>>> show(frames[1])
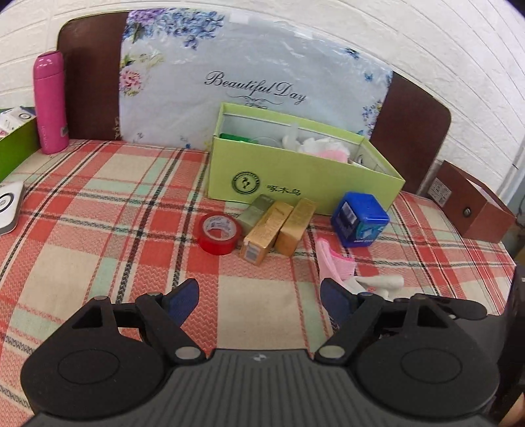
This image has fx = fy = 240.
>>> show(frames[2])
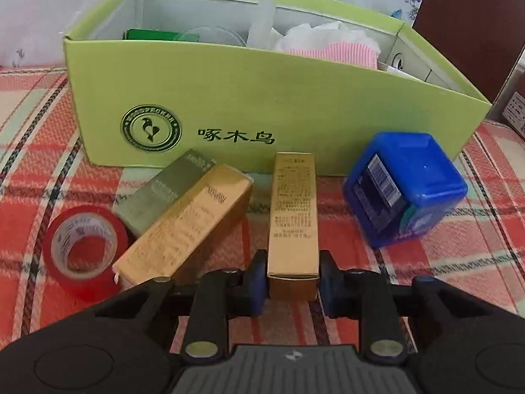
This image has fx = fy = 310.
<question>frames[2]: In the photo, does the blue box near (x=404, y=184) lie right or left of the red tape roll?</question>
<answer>right</answer>
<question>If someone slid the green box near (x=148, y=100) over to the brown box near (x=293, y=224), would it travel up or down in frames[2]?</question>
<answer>down</answer>
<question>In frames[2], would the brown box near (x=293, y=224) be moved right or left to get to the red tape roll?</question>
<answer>left</answer>
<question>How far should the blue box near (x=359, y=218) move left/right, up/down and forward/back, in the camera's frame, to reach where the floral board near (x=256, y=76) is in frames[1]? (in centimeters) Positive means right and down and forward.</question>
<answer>[-12.6, -23.3, 6.9]</answer>
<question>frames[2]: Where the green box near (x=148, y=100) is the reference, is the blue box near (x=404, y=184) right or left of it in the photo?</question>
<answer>right</answer>
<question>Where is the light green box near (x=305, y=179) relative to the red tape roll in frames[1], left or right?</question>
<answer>right</answer>
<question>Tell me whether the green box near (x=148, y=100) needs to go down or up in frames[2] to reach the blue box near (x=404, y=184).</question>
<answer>down</answer>
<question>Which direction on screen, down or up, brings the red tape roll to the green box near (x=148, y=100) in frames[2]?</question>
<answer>up</answer>
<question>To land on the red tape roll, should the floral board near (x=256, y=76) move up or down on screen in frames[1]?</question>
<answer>down</answer>
